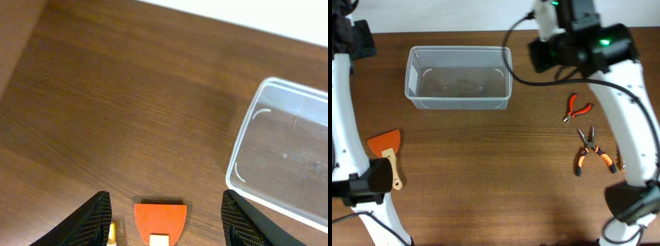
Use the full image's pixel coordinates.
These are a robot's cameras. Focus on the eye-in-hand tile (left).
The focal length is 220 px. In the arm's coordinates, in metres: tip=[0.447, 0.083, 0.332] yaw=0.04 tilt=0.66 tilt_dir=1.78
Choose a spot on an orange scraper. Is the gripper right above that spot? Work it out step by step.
Orange scraper: at (161, 217)
Spot straight below the gripper: (190, 175)
Gap right in the picture ≈ -0.054 m
Gap up in the picture ≈ -0.076 m
Picture right, in the arm's axes = (cos(yaw), sin(yaw)) = (cos(0.04), sin(0.04)) = (0.999, 0.040)
Picture up, in the arm's axes = (-sin(yaw), cos(yaw)) = (-0.040, 0.999)
Move = gap right × picture right + gap up × picture up = -0.054 × (0.999, 0.040) + (-0.076) × (-0.040, 0.999) = (-0.051, -0.078) m
Target = tip + move = (0.447, 0.083) + (-0.051, -0.078) = (0.396, 0.005) m
Distance to move = √((-0.051)² + (-0.078)²) = 0.093 m
Lined up (within 0.02 m)? 0.093 ≥ 0.02, so no
